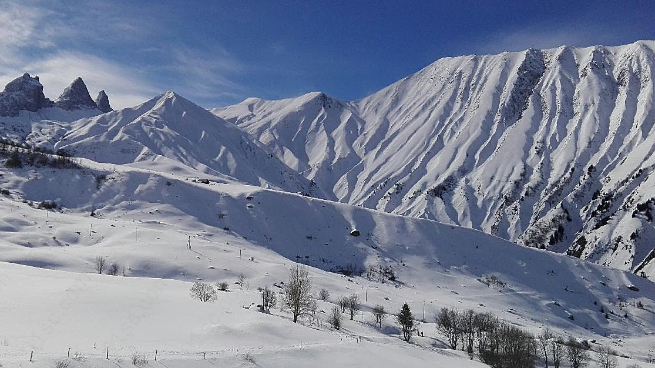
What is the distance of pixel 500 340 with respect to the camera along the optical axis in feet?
207

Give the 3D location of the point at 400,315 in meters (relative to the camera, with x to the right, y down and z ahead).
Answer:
(11.35, 20.72, 63.95)

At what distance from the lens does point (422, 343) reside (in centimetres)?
6083

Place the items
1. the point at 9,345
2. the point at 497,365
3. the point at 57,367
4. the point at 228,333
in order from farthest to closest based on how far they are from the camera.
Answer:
the point at 497,365, the point at 228,333, the point at 9,345, the point at 57,367

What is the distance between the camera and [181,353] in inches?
1120

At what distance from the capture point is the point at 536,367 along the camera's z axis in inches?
2392

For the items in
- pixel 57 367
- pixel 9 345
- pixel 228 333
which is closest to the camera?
pixel 57 367

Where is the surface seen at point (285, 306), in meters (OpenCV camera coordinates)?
(-6.34, 18.35, 60.14)

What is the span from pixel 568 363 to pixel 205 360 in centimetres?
6688

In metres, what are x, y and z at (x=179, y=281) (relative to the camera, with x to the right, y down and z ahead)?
(-24.88, 16.49, 67.13)

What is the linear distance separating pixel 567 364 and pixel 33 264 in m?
93.7

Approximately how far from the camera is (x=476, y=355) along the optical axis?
198ft

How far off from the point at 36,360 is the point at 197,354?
10431 mm

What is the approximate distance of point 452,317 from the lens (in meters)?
72.1

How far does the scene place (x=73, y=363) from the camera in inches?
859

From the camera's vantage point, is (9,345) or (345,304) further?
(345,304)

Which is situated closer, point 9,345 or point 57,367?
point 57,367

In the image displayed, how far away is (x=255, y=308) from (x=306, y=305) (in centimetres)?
717

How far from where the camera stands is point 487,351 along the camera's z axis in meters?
56.8

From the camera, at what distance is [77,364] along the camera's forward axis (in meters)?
21.8

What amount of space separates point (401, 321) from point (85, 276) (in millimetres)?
46419

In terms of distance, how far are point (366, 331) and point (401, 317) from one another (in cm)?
655
